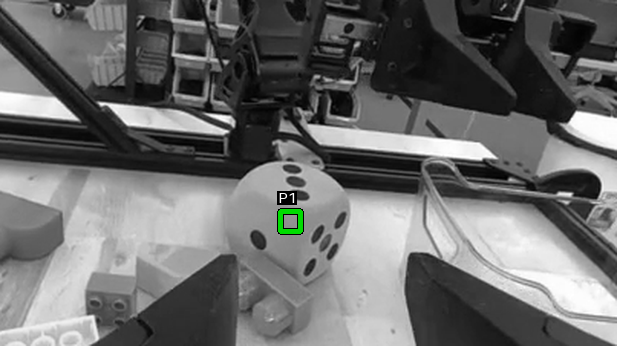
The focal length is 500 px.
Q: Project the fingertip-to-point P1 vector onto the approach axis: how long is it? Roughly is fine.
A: Approximately 25 centimetres.
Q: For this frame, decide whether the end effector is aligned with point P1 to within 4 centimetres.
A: No.
